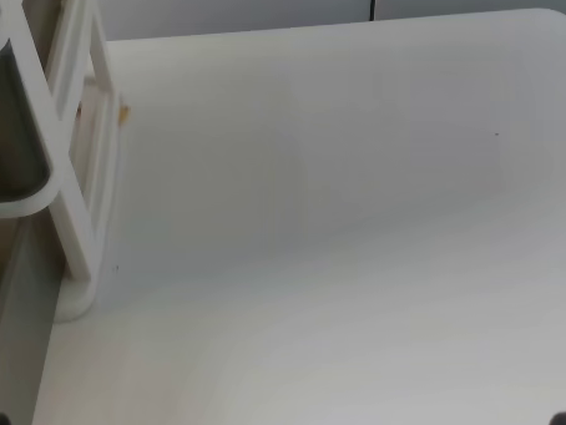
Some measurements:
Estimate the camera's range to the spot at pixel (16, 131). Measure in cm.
Roughly 35.8 centimeters.

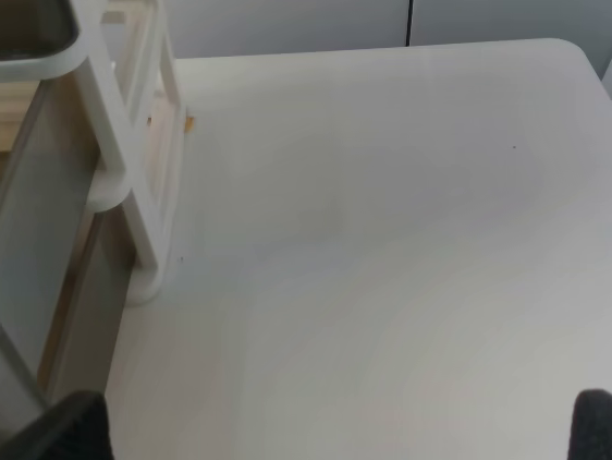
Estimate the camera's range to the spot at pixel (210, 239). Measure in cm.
Roughly 48.1 centimeters.

